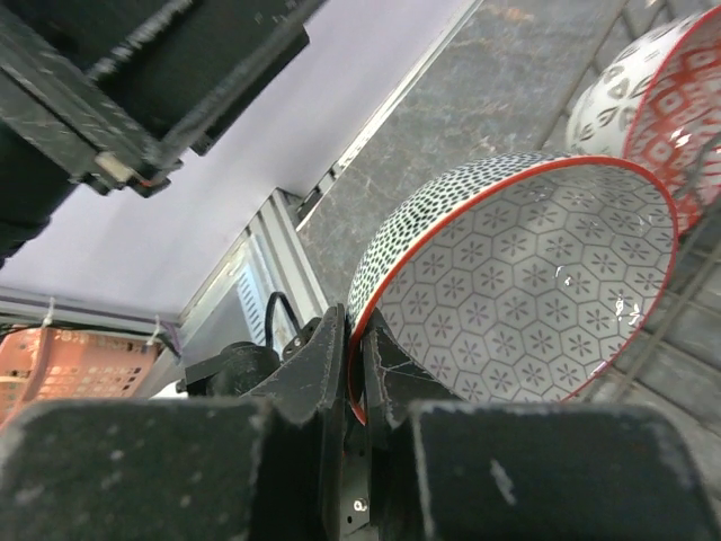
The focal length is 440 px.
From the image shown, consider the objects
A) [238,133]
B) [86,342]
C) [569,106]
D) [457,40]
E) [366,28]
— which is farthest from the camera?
[86,342]

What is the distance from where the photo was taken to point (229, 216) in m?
0.608

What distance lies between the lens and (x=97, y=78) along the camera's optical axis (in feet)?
0.350

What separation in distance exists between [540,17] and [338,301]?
1.052ft

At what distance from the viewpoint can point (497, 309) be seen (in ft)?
0.603

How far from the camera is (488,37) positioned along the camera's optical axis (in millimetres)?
410

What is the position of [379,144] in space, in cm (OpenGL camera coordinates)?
(2.0, 13.9, -48.1)

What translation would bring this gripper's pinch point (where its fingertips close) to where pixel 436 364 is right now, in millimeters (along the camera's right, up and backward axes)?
(32, -20, -27)

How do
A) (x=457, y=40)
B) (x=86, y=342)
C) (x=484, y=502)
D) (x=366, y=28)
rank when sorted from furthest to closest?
(x=86, y=342)
(x=366, y=28)
(x=457, y=40)
(x=484, y=502)

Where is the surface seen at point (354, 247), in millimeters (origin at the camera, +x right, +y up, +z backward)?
(-6, 26, -468)

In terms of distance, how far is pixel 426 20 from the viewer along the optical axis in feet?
1.657

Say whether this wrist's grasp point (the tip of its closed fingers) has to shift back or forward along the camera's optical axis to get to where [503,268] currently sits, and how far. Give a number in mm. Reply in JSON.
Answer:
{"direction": "forward", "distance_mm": 30}

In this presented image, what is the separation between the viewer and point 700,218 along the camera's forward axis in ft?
0.868

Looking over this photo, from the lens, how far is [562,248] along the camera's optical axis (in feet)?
0.566

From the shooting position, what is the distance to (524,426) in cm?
3.3

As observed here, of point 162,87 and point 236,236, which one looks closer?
point 162,87

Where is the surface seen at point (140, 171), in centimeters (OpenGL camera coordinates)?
(-5.6, 2.5, -11.0)

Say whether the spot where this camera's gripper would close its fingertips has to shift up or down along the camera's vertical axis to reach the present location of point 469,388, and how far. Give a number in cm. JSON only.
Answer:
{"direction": "down", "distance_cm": 3.0}

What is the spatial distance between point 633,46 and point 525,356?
5.97 inches

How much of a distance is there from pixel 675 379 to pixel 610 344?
4.77 inches

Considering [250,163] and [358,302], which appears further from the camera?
[250,163]

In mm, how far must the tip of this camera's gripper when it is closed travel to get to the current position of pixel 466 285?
55

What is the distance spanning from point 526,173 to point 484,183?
10 mm

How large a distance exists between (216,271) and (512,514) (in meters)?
0.664

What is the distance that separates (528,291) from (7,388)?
69.8cm

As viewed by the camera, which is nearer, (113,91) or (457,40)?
(113,91)

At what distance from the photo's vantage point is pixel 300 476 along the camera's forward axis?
0.137 ft
